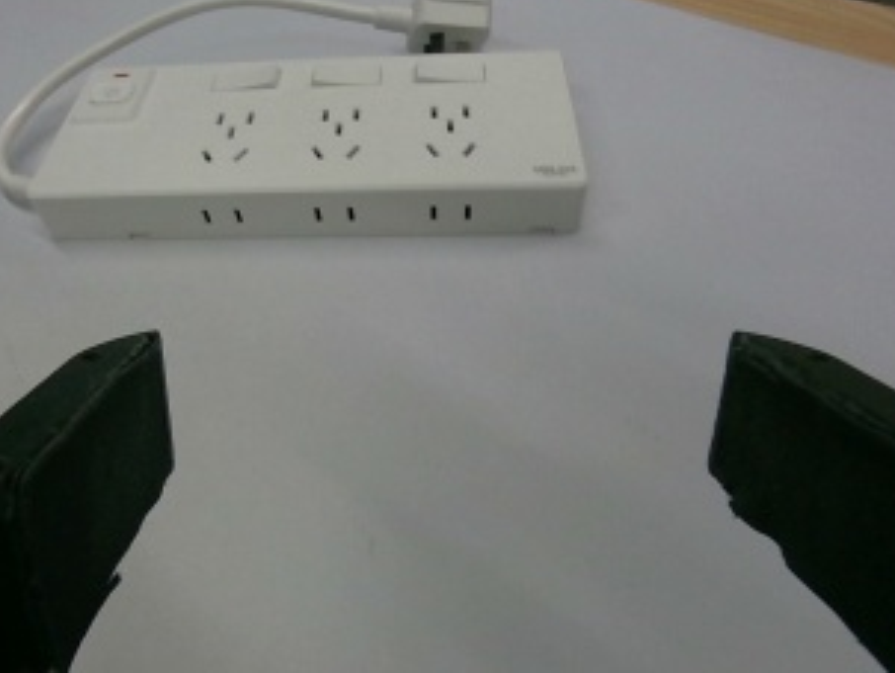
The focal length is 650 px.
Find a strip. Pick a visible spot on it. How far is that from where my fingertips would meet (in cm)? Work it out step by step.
Where the fingertips would meet: pixel (431, 366), depth ≈ 11.2 cm
Strip: pixel (321, 146), depth ≈ 25.0 cm
Ahead = object depth - fingertip depth = 25.0 - 11.2 = 13.8 cm
Right of the fingertips ≈ -3.2 cm
Down from the fingertips ≈ -7.5 cm
Total distance = sqrt(ahead^2 + right^2 + down^2) = sqrt(13.8^2 + (-3.2)^2 + (-7.5)^2) = 16.0 cm
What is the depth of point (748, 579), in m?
0.169
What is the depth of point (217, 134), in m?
0.259
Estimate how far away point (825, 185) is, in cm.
25.1
